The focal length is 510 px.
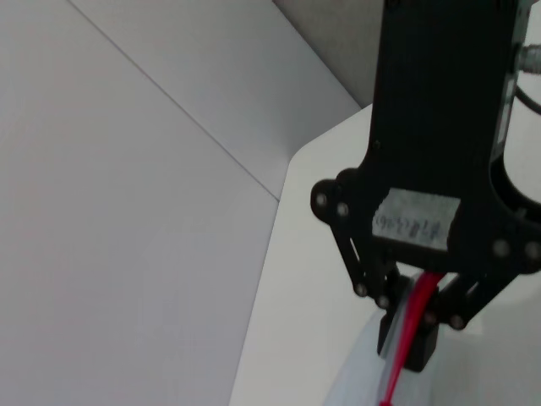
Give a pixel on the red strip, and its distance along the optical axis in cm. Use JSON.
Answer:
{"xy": [408, 329], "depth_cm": 12.9}

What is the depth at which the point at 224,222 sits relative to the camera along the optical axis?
46.0cm

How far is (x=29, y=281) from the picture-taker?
1.083 ft

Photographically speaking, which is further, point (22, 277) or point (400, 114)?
point (22, 277)

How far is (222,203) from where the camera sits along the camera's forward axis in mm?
463

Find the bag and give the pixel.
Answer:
(363, 375)

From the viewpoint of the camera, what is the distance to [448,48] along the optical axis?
0.118 m

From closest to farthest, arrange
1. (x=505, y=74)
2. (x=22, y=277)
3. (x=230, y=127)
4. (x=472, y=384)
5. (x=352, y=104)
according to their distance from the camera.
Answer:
(x=505, y=74) → (x=472, y=384) → (x=22, y=277) → (x=230, y=127) → (x=352, y=104)

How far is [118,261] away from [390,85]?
292 mm

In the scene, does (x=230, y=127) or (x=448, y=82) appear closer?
(x=448, y=82)

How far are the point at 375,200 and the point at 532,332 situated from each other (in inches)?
5.02

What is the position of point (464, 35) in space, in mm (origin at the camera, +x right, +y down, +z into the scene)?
(44, -38, 116)

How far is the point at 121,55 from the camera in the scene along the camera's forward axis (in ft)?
1.350

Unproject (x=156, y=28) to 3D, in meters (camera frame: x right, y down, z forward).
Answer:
(-0.093, -0.151, 0.445)

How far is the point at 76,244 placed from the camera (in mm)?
355

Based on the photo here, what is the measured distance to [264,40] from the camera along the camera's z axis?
574mm

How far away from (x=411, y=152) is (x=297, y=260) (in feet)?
1.013

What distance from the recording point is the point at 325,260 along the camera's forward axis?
392mm

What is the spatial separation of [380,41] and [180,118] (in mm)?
339
